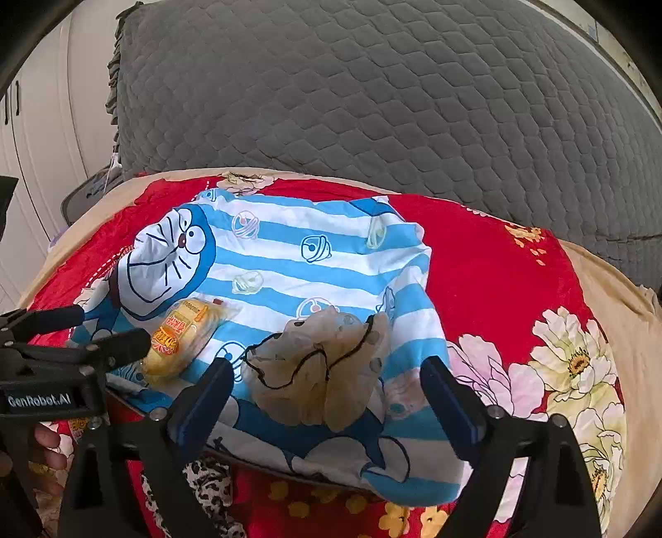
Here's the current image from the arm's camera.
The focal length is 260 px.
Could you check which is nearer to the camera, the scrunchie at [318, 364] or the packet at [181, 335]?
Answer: scrunchie
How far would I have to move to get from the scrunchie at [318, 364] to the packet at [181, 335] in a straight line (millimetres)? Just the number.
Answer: 121
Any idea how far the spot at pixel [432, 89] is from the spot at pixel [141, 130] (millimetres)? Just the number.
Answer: 694
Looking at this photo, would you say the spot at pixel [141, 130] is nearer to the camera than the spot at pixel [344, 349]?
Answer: No
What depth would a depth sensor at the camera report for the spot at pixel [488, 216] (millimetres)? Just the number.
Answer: 350
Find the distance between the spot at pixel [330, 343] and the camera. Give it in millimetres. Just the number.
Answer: 151
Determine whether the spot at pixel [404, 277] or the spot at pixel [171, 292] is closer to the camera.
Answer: spot at pixel [404, 277]
